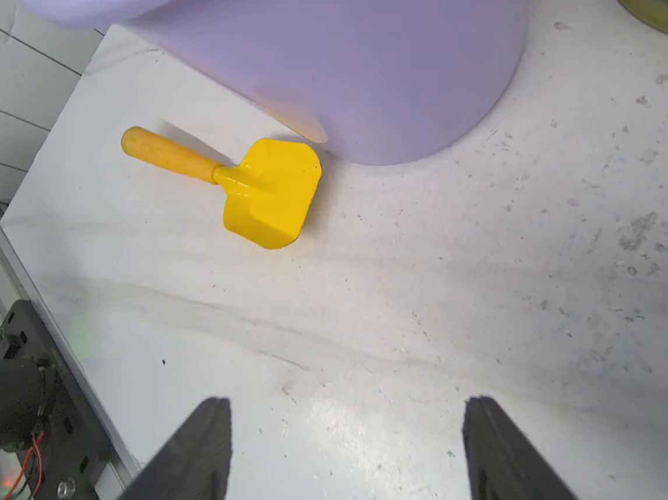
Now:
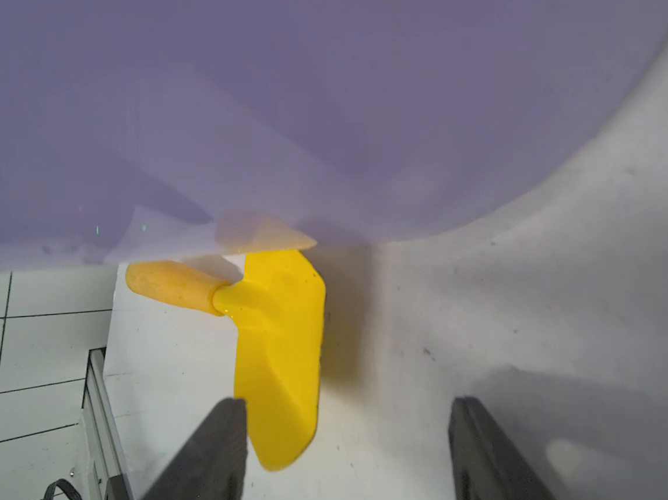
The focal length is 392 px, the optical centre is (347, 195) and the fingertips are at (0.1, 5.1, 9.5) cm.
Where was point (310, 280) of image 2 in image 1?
[309, 170]
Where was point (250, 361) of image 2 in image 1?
[241, 215]
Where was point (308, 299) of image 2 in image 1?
[302, 184]
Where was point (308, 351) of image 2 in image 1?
[297, 209]
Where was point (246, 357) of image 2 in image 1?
[235, 209]
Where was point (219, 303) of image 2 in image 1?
[219, 175]
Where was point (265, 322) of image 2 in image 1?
[258, 195]
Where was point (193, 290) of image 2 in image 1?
[198, 162]
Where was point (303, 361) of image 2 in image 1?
[290, 214]
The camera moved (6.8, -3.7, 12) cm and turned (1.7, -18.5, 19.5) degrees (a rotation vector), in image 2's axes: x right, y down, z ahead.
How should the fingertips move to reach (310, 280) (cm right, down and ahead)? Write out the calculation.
Match in image 1: (309, 170)
Lens distortion: small
With the camera's turn undone = (309, 170) rotated by (-1.7, 18.5, -19.5) degrees = (430, 174)
Shift in x = 430 - 310 = 120 px
Pixels from centre = 430 - 347 = 83 px
Depth = (focal length * move right - pixels from centre * move ahead) / shift = (392 * 6.8 - 83 * 12) / 120 = (2665.6 - 996) / 120 = 1669.6 / 120 = 13.9 cm
Right of the camera ≈ -1.3 cm
Down from the camera ≈ 2.8 cm
Offset = (right, down, depth) - fingertips = (-1.3, 2.8, 13.9) - (0.1, 5.1, 9.5) = (-1.4, -2.3, 4.4) cm
Is that point where the fingertips would close? no
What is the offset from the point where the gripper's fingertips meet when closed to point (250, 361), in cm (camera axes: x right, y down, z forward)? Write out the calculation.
Match in image 1: (241, 215)
Lens distortion: small
With the camera's turn undone = (241, 215) rotated by (-1.7, 18.5, -19.5) degrees = (382, 238)
Shift in x = 382 - 250 = 132 px
Pixels from centre = 382 - 347 = 35 px
Depth = (focal length * move right - pixels from centre * move ahead) / shift = (392 * 6.8 - 35 * 12) / 132 = (2665.6 - 420) / 132 = 2245.6 / 132 = 17.0 cm
Right of the camera ≈ -4.2 cm
Down from the camera ≈ 6.7 cm
Offset = (right, down, depth) - fingertips = (-4.2, 6.7, 17.0) - (0.1, 5.1, 9.5) = (-4.3, 1.6, 7.5) cm
Is that point where the fingertips would close? no
